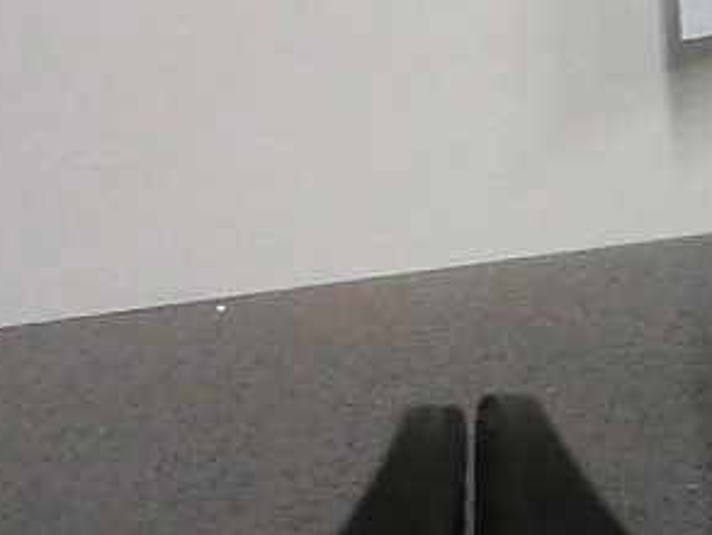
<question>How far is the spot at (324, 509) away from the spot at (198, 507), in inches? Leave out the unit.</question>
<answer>1.9</answer>
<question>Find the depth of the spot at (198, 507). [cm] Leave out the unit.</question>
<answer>44.5</answer>
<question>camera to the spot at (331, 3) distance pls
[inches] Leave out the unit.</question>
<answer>24.3</answer>
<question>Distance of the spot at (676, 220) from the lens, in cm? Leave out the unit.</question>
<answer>65.1</answer>
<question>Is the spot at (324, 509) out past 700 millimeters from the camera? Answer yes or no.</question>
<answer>no</answer>
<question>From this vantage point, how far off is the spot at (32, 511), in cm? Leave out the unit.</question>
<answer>46.0</answer>
